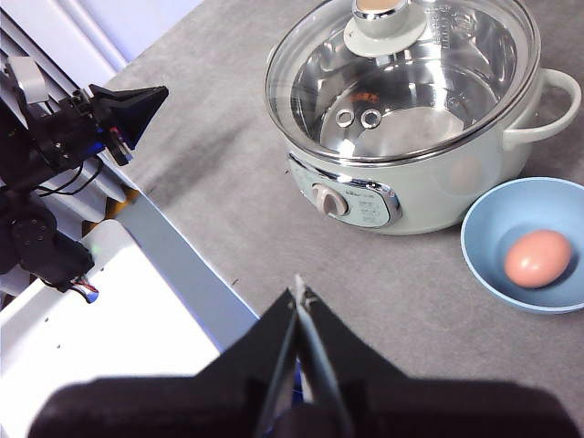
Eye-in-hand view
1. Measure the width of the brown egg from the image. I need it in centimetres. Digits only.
5.6
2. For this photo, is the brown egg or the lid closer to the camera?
brown egg
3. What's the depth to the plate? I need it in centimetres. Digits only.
38.4
